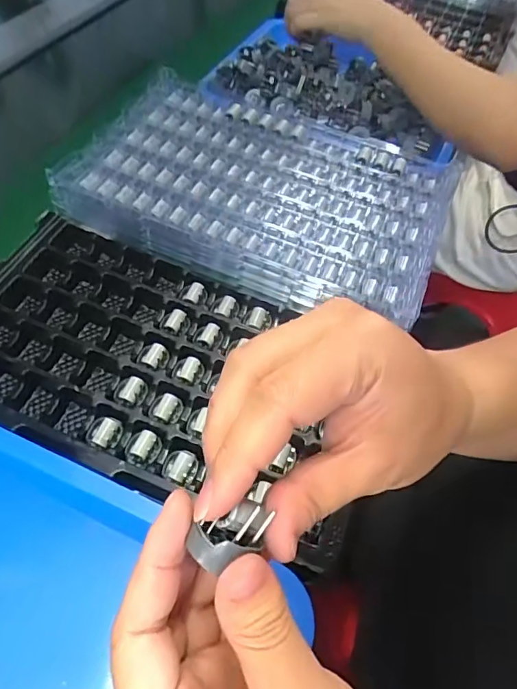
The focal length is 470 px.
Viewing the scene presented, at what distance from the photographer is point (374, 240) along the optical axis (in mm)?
456

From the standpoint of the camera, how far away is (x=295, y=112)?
572 mm

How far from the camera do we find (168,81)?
1.852 ft

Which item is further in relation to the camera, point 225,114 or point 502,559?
point 225,114

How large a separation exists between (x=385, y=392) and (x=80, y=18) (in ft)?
5.162

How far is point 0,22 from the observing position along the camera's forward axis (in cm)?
129.9

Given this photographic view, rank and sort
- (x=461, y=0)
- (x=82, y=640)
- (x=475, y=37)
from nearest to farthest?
(x=82, y=640)
(x=475, y=37)
(x=461, y=0)

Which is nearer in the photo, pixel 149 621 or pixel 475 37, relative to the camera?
pixel 149 621

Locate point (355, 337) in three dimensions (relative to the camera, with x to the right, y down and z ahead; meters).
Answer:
(0.036, -0.003, 0.177)

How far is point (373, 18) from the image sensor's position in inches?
21.72

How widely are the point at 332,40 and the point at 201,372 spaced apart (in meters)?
0.470

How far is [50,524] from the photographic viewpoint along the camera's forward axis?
1.120 ft

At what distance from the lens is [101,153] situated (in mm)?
485

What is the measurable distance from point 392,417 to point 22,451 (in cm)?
27.3

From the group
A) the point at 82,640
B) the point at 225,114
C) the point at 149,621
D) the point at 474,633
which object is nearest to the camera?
the point at 149,621

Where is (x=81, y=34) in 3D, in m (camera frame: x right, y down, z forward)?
(-0.521, -0.913, 1.386)

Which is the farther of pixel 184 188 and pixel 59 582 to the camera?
pixel 184 188

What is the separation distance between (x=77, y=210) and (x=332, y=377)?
0.387 metres

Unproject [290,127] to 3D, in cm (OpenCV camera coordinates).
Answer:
(3.6, -24.3, 52.8)

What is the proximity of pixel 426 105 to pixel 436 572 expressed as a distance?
53.8 centimetres

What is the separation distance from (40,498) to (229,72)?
54.3 centimetres

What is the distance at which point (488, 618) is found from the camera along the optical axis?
0.273 m

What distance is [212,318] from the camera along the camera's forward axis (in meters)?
0.423
